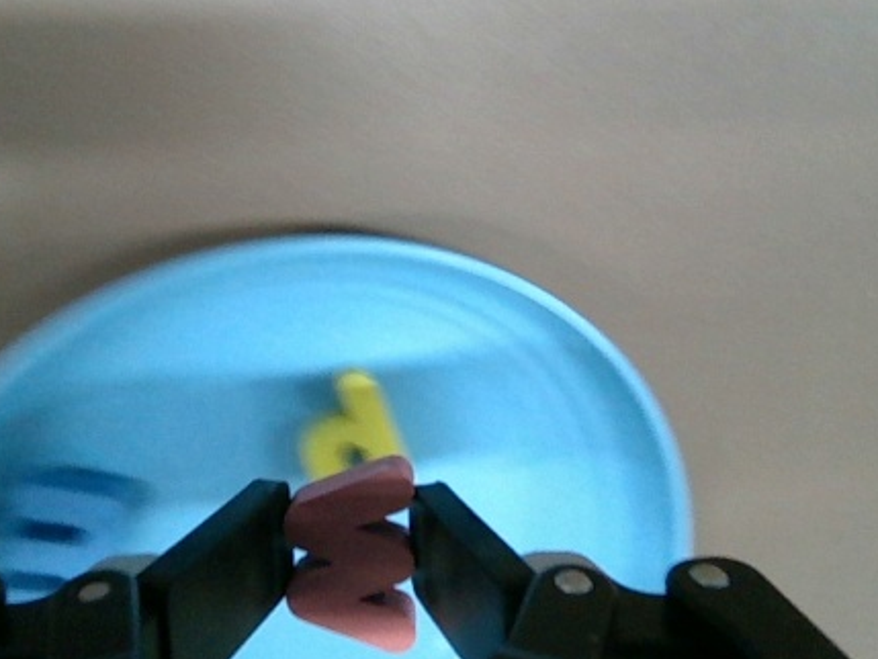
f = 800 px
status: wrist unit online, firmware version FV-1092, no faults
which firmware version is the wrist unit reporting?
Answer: It's reporting firmware version FV-1092.
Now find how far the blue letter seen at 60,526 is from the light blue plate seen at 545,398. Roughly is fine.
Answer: 12 cm
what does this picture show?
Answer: A black gripper is holding a reddish letter over a round blue plate that has a yellow letter and a blue letter on it.
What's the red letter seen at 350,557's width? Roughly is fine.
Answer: 2 cm
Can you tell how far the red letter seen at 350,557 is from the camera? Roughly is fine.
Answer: 14 cm
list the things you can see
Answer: A pinkish-red letter in black gripper jaws, a yellow letter, a blue letter and a light blue plate on a beige surface.
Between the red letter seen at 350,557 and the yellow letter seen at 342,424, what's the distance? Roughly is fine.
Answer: 5 cm
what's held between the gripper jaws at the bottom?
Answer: a pinkish-red toy letter
